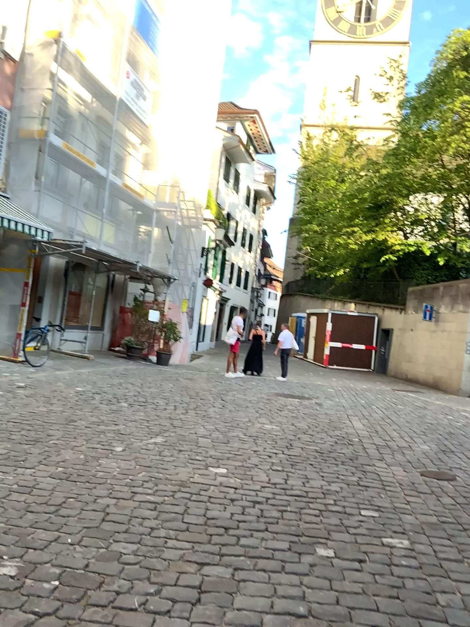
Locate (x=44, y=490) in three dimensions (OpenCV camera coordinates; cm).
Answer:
(-126, 121, 345)

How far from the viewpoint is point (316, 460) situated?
494 cm

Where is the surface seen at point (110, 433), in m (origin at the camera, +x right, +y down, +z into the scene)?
(-1.14, 1.17, 4.80)

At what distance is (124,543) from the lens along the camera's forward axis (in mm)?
2738

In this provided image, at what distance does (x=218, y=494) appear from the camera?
3.62 m

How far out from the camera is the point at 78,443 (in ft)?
14.6

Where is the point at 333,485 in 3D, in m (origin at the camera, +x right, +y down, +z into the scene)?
(0.78, 1.41, 4.13)

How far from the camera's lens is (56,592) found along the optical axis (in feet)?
7.27

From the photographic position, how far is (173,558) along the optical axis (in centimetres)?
260

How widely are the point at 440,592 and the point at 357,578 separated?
1.29 ft

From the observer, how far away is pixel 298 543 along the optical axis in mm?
2875

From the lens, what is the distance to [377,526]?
3.26 meters

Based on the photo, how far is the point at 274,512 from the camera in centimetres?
337

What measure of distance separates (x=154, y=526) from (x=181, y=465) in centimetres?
123
